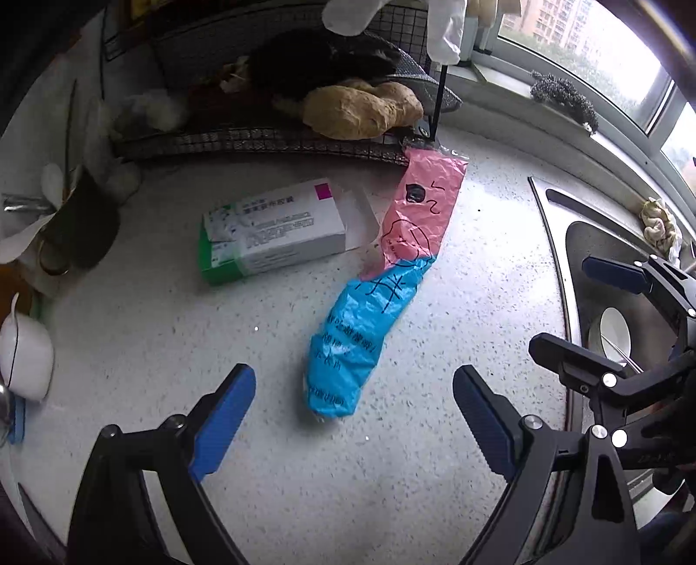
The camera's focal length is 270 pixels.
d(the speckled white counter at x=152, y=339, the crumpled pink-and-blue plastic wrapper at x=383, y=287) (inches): 7.4
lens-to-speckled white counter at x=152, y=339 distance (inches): 6.9
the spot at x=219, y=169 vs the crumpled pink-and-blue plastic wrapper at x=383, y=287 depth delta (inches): 3.2
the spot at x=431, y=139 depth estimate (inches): 7.5
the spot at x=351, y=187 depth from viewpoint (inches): 9.1
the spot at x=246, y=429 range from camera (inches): 6.0
